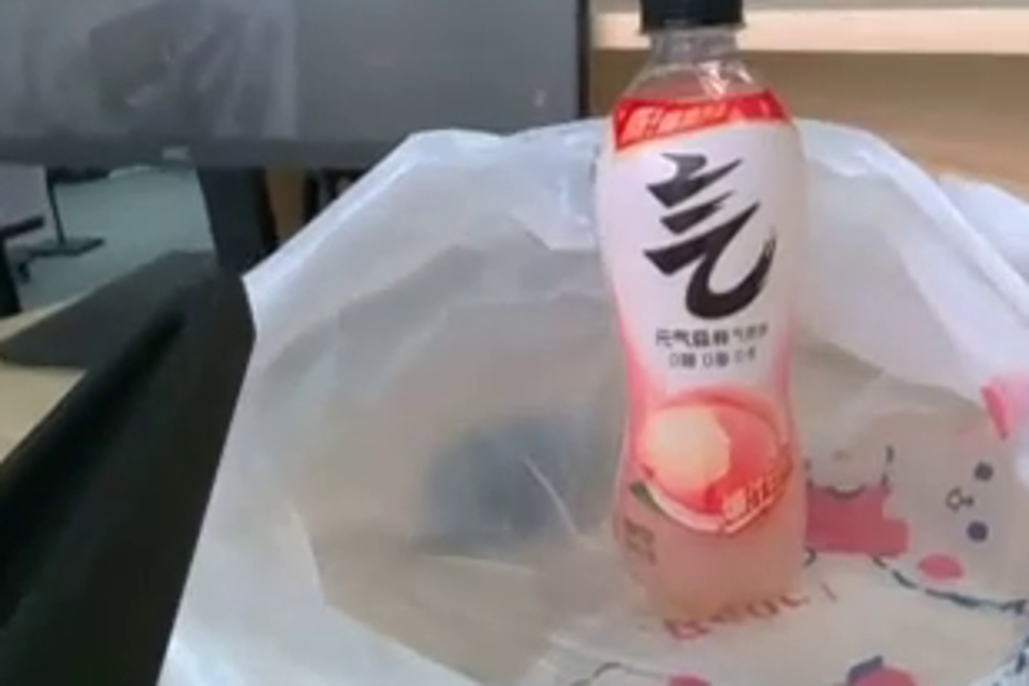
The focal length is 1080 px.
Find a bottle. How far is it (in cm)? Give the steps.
Location: (697, 151)
Edge pixels: (614, 294), (794, 294)
Size in the image = 794 − 614 = 180 px
True size ≈ 5.5 cm
Depth = focal length × true size ÷ size in the image = 1080 × 5.5 ÷ 180 = 33.0 cm
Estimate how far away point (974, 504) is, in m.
0.399
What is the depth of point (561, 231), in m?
0.378
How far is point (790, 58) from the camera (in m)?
0.595
